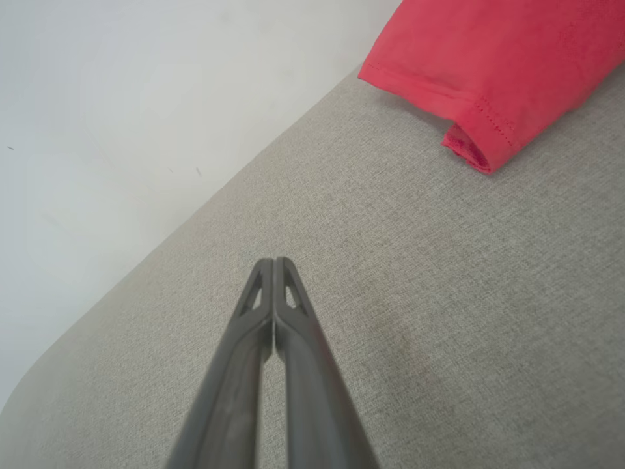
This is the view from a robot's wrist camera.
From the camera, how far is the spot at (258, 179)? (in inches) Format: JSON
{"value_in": 14.5}
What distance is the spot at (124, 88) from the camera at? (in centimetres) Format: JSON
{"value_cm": 49.1}
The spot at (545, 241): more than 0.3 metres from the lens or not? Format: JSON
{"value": false}
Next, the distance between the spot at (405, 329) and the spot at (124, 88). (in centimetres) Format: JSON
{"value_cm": 55.1}
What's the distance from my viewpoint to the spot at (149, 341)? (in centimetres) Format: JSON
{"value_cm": 28.3}
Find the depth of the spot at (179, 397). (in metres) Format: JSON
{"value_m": 0.216}
